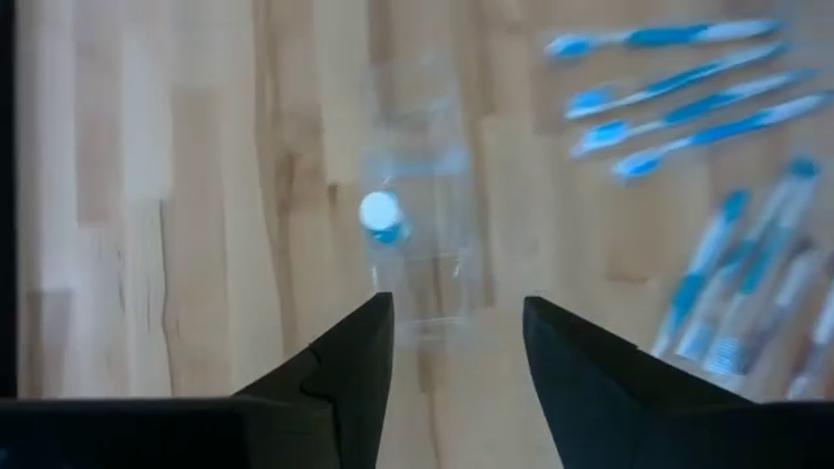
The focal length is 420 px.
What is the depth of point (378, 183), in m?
0.36
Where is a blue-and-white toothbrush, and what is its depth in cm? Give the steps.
Position in the image: (597, 99)
Endpoints: (567, 108), (785, 50)
Span in the image = √((785 − 567)² + (108 − 50)²) = 226 px
True span ≈ 18.4 cm
Distance from the camera = focal length × true span ÷ span in the image = 420 × 18.4 ÷ 226 = 34.2 cm
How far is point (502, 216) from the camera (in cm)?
36.2
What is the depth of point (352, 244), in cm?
36.4
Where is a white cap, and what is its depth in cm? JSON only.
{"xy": [381, 214], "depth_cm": 33.1}
